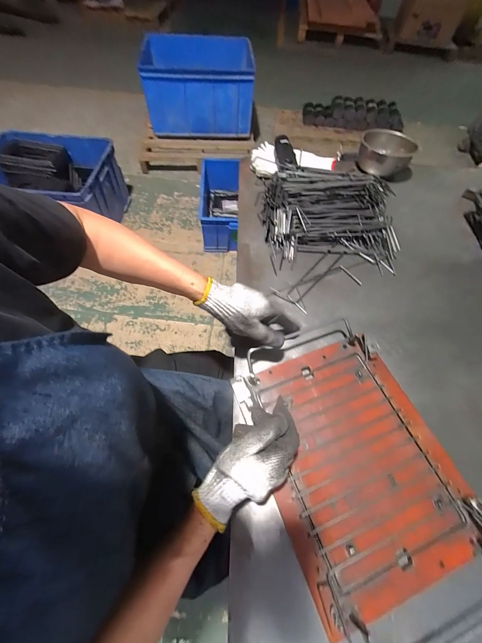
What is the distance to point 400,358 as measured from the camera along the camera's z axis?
45.5 centimetres

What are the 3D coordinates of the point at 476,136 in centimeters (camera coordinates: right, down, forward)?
(167.2, -131.2, 188.3)

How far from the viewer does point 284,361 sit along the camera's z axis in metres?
0.441

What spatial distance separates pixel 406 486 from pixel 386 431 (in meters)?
0.067

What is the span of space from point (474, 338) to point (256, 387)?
42.2 cm

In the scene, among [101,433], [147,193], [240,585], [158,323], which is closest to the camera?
[101,433]

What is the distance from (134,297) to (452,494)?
4.418ft

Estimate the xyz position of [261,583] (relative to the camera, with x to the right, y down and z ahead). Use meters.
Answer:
(0.025, 0.315, 0.319)

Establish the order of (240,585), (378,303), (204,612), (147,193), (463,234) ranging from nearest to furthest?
(240,585) → (378,303) → (463,234) → (204,612) → (147,193)

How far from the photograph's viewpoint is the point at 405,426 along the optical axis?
38.7 centimetres

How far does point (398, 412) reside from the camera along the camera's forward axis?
0.397 metres

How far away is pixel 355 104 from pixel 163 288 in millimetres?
2208

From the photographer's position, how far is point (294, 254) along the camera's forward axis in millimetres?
559

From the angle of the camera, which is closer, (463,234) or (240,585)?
(240,585)

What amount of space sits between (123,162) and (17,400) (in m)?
2.139

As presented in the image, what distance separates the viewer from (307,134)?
1897 mm

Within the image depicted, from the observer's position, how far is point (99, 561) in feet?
0.651

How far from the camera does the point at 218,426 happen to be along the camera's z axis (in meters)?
0.558

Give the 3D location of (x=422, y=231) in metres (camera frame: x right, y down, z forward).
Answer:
(0.406, -0.202, 0.596)

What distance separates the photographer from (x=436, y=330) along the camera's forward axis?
1.603 feet

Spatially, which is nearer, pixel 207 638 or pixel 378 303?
pixel 378 303

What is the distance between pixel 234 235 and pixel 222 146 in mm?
939
